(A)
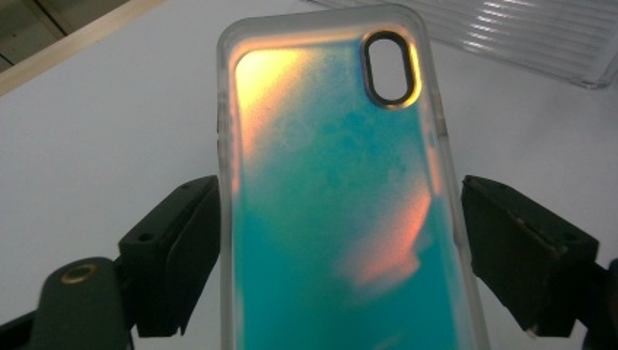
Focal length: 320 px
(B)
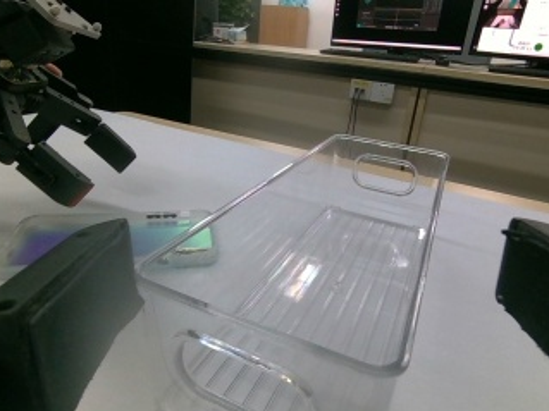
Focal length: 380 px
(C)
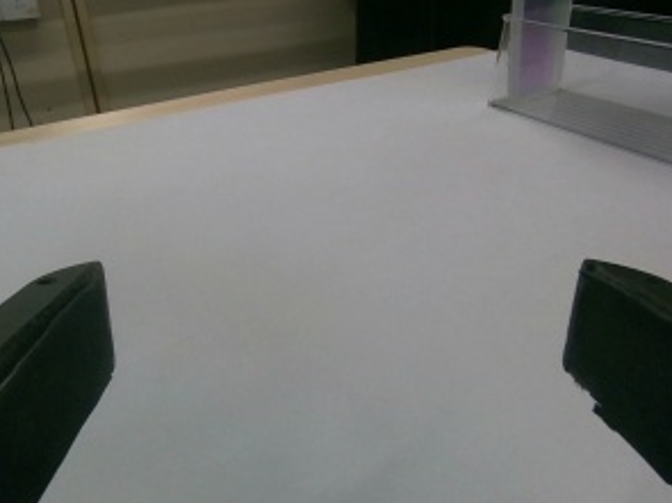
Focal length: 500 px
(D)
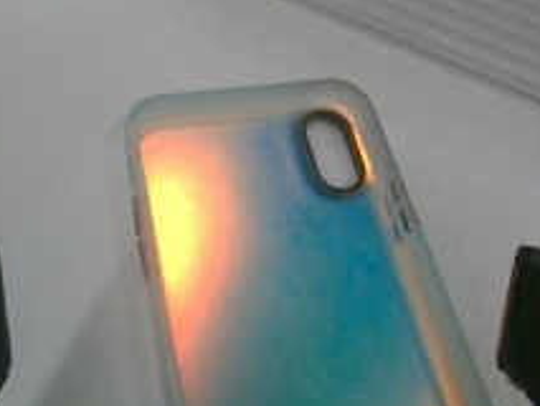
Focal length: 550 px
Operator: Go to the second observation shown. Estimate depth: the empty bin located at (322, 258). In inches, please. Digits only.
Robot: 11.1
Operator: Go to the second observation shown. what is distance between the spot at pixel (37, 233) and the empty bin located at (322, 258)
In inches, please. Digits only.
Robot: 8.5
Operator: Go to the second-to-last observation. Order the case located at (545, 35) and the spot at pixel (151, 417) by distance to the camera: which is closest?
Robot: spot at pixel (151, 417)
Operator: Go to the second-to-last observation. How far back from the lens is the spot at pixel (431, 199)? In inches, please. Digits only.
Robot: 12.2
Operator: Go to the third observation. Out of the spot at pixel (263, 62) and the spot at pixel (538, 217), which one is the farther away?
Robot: spot at pixel (263, 62)
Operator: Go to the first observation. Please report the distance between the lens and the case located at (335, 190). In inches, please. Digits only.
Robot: 3.4
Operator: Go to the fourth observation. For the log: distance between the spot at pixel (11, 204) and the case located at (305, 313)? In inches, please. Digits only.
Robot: 3.3
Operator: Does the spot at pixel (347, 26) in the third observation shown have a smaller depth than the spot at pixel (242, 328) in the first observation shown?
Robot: No.
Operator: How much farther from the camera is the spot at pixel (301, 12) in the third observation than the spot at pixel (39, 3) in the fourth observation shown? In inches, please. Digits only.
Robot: 60.4
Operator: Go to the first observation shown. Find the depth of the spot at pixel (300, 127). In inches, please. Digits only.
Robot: 3.6
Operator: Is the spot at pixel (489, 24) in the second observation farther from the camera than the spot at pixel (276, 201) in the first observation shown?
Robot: Yes.
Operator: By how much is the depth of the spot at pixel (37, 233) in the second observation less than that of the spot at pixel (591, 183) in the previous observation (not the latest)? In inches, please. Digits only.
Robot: 2.0
